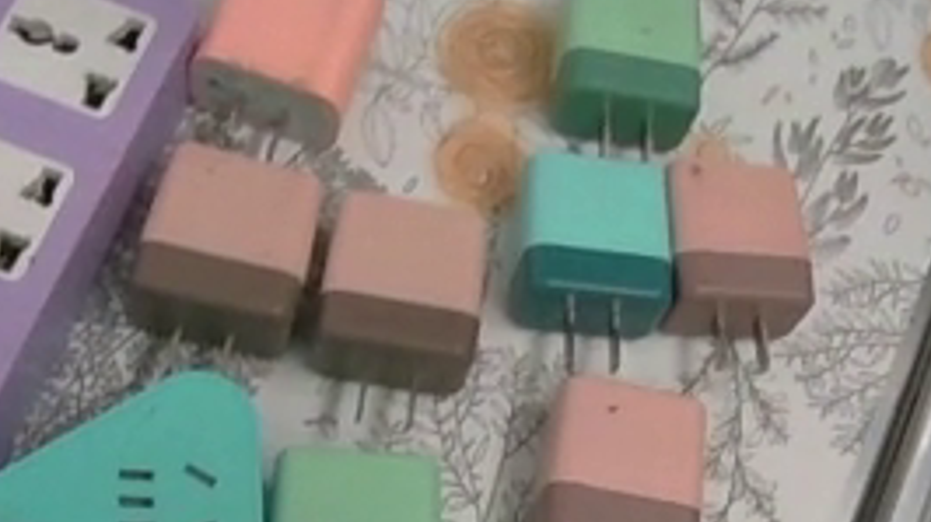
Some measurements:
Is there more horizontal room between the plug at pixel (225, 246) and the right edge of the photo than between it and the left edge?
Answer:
yes
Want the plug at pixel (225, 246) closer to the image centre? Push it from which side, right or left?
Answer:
left
